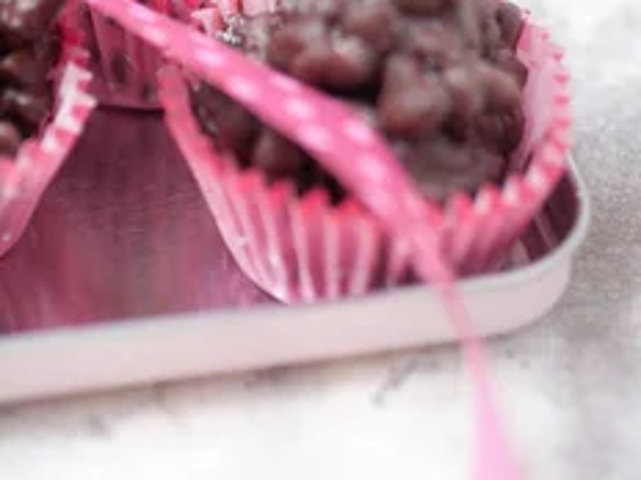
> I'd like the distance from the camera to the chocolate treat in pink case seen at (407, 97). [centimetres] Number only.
38.9
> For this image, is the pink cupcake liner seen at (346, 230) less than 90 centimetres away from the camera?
yes
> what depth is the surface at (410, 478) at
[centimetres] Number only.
39.5
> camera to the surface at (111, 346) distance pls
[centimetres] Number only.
39.7
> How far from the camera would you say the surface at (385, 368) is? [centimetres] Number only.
41.3
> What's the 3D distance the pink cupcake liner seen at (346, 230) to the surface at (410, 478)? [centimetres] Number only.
4.4
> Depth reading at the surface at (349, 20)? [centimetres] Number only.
39.6
